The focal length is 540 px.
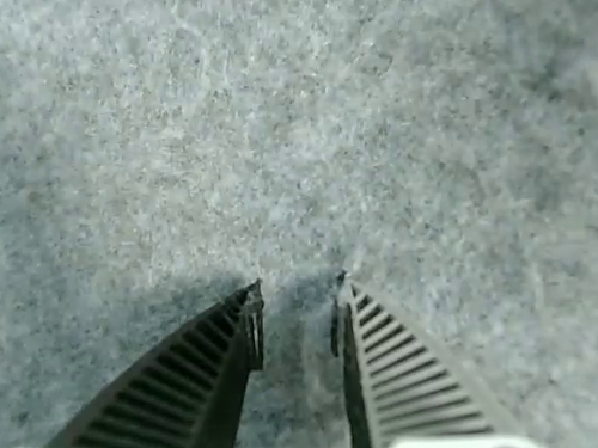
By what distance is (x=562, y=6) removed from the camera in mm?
111

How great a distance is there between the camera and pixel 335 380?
0.122 metres

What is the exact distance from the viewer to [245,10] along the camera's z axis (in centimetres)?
12.7

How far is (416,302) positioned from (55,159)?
3.82 inches

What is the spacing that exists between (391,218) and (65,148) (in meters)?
0.085

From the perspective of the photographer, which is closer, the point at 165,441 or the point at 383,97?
the point at 165,441

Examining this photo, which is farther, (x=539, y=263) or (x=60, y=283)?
(x=60, y=283)

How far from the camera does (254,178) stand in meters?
0.127

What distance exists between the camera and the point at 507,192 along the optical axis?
0.373 feet

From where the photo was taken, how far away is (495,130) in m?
0.115

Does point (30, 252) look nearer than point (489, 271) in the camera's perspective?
No

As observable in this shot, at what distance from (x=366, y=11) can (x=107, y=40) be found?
0.066m

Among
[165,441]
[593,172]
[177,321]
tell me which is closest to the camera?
[165,441]

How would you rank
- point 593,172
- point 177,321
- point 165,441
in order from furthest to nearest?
point 177,321, point 593,172, point 165,441

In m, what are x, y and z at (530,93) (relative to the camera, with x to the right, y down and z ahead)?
(0.048, -0.027, 0.113)

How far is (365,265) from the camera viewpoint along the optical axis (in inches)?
4.75

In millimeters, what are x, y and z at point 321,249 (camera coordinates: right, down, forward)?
(5, 6, 123)

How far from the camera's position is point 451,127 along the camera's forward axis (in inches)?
4.59

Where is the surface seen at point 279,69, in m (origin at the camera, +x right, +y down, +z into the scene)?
(-0.005, -0.036, 0.125)

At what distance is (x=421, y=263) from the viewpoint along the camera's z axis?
0.386 ft

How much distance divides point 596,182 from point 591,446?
0.174 feet
